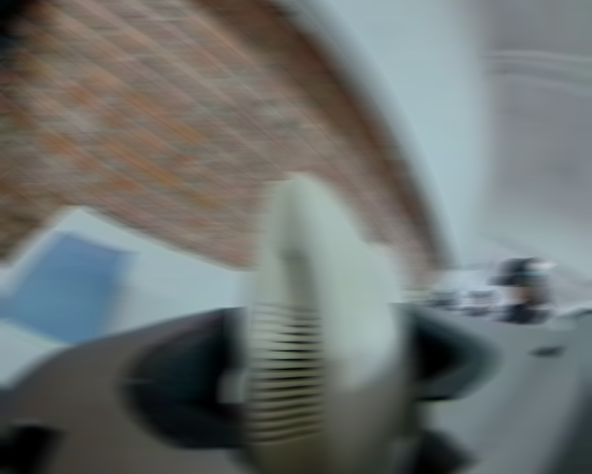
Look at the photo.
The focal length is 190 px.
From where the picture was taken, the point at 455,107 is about 573 mm away.
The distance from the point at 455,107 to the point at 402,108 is 485 mm.
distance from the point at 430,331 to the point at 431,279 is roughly 2597 mm
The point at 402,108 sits 446 mm from the camera.
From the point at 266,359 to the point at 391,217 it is 995 mm.
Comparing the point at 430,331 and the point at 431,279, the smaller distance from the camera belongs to the point at 430,331.
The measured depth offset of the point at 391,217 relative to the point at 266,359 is 831 mm.
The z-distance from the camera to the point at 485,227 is 1732 mm.
